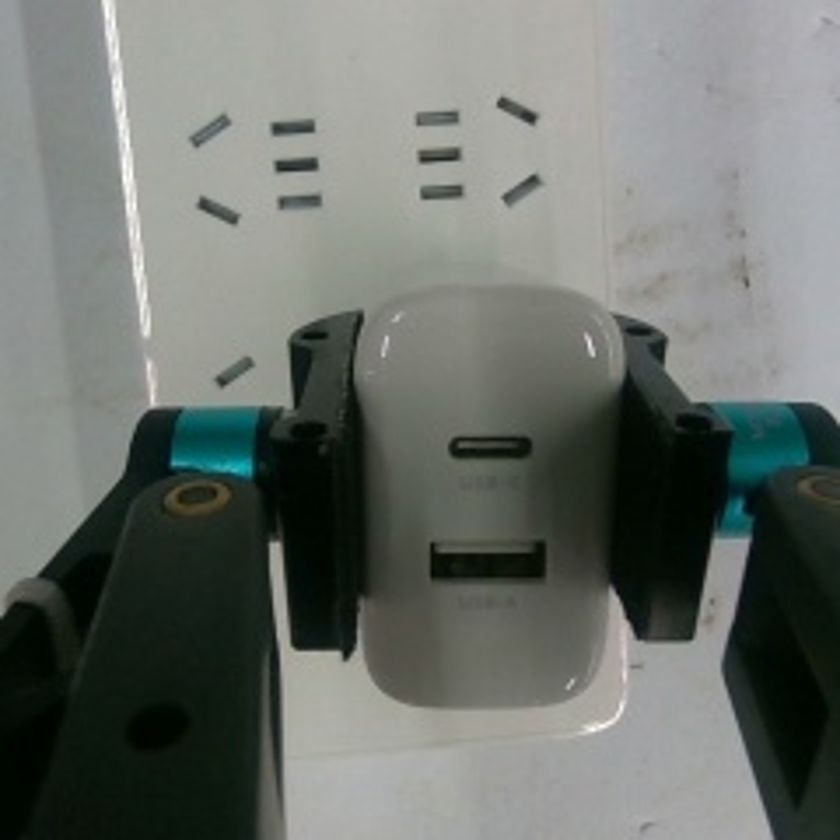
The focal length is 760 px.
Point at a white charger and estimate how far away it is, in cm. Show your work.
Position in the image: (488, 369)
Edge pixels: (490, 285), (490, 705)
Apparent size = 705 - 285 = 420 px
Real size ≈ 5.6 cm
Depth = focal length · real size / apparent size = 760 · 5.6 / 420 = 10.1 cm
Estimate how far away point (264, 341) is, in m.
0.137
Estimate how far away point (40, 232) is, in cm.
16.0
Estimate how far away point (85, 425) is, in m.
0.166
